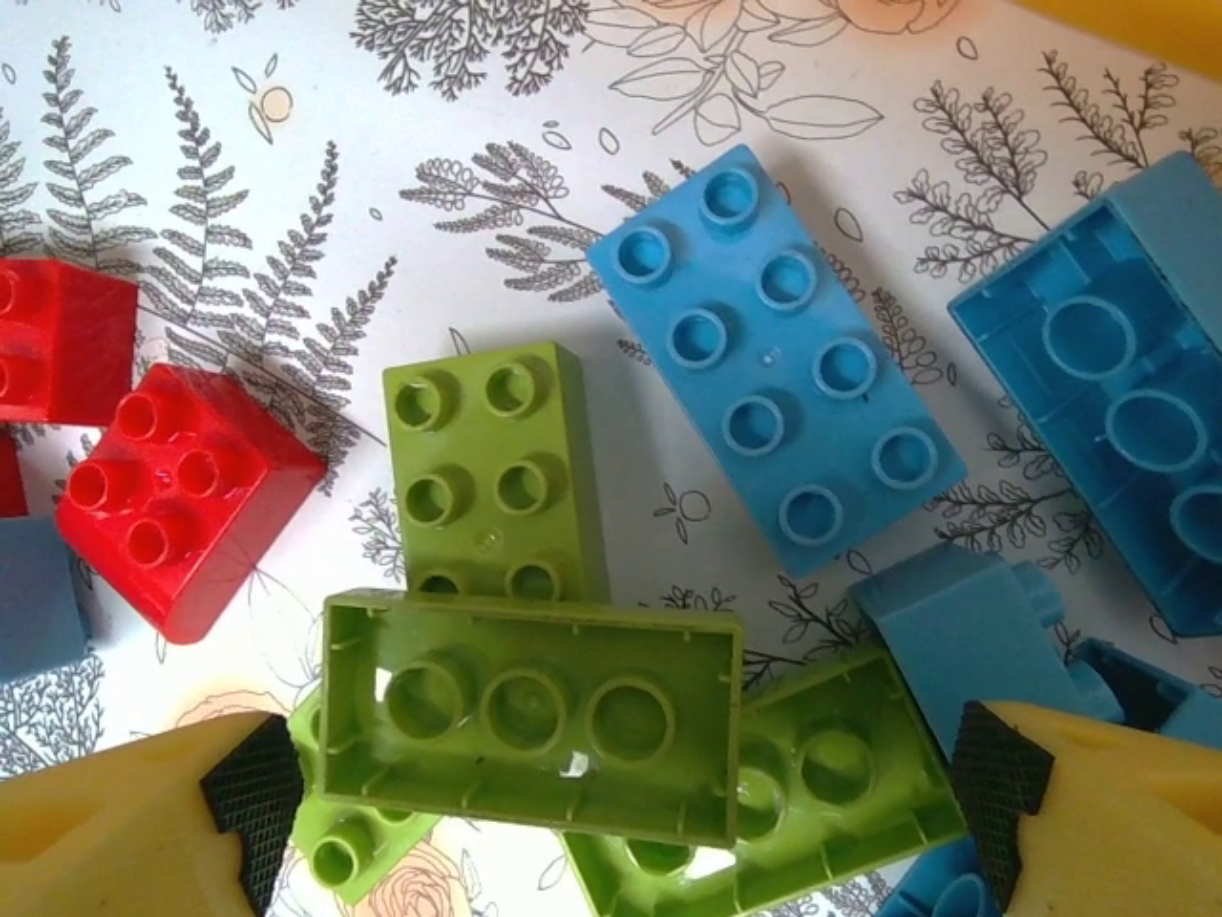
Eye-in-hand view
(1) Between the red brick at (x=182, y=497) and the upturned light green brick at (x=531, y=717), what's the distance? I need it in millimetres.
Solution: 78 mm
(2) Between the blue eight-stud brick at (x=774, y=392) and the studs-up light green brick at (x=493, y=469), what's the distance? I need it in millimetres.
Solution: 47 mm
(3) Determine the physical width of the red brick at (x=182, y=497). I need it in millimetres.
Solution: 36 mm
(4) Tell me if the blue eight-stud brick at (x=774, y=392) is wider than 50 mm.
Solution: no
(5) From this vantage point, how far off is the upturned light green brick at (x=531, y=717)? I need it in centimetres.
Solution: 11.4 cm
